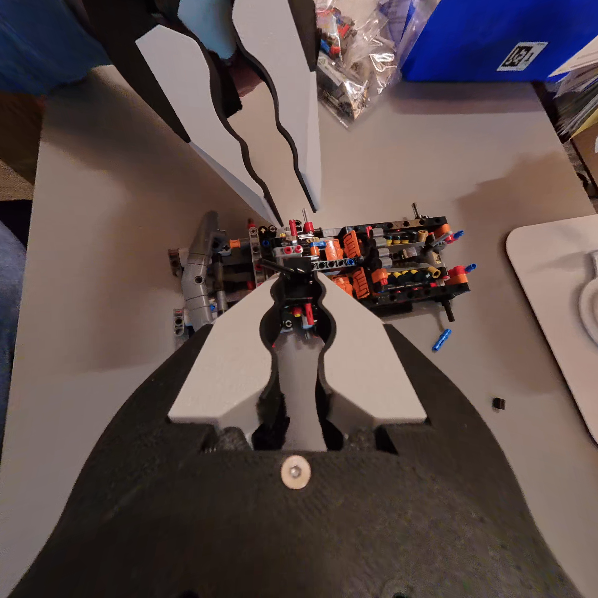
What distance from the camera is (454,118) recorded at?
30.7cm

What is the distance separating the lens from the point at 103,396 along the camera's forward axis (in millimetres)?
186

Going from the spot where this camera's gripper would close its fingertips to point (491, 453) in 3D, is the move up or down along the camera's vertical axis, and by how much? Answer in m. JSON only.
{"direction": "down", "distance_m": 0.050}

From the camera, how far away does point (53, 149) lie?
233 millimetres

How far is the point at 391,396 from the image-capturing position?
0.225 feet

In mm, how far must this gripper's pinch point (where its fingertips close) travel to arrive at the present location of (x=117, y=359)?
159

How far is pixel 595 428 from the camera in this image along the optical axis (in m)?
0.220

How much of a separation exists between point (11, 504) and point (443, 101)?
0.550 metres

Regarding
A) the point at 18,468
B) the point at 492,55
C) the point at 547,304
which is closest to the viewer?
the point at 18,468

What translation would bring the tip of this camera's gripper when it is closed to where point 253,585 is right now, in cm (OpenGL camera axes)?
(-0.7, -5.7, 11.5)

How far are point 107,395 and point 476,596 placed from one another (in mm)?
227

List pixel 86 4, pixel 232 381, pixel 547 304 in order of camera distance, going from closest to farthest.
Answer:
1. pixel 232 381
2. pixel 86 4
3. pixel 547 304

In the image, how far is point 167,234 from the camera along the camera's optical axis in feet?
0.739

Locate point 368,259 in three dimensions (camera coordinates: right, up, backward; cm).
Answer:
(5.5, 3.1, -19.9)

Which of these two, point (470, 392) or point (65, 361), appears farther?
point (470, 392)

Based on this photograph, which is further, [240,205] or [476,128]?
[476,128]

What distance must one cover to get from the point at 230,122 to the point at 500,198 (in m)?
0.309

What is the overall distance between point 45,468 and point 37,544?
0.139ft

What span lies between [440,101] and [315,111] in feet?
0.961

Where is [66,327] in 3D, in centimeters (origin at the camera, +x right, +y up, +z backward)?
(-18.1, -2.2, -19.5)

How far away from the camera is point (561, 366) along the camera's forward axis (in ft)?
0.761

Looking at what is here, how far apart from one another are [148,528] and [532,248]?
36.3 centimetres

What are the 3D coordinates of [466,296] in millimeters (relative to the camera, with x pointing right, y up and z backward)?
(164, 3, -245)

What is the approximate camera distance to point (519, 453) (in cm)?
21.0

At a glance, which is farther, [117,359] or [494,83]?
[494,83]

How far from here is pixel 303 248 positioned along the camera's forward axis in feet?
0.682

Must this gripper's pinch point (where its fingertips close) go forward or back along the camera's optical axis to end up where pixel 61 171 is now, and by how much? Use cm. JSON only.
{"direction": "forward", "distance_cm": 7.6}
